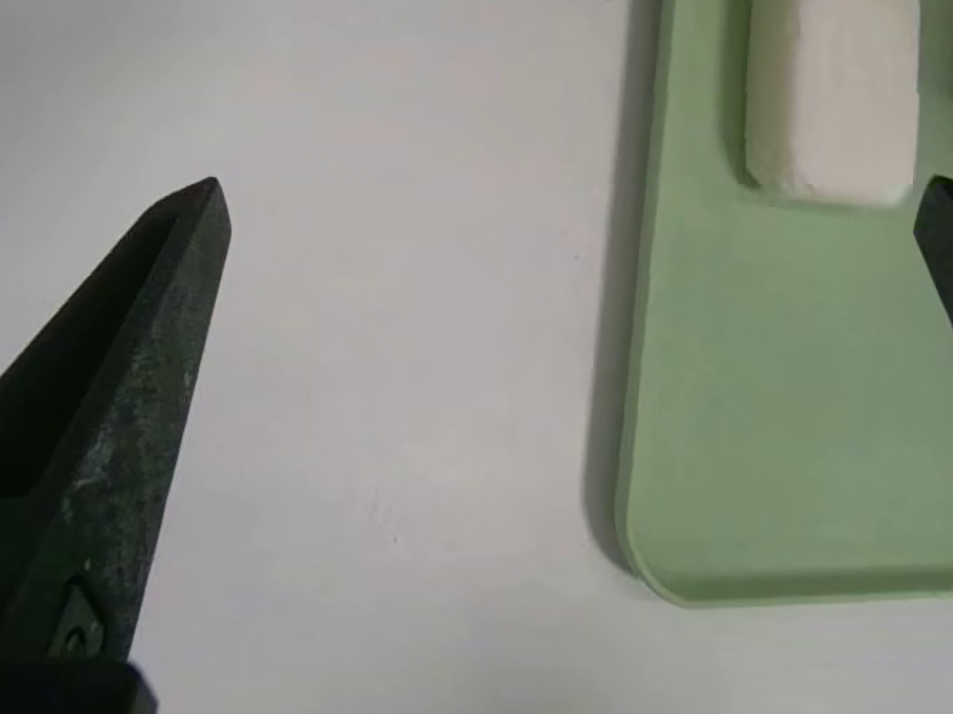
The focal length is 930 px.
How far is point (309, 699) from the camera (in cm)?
26.6
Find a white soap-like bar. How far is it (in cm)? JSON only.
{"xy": [835, 74], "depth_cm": 30.7}
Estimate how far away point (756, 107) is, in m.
0.315
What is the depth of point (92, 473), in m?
0.078
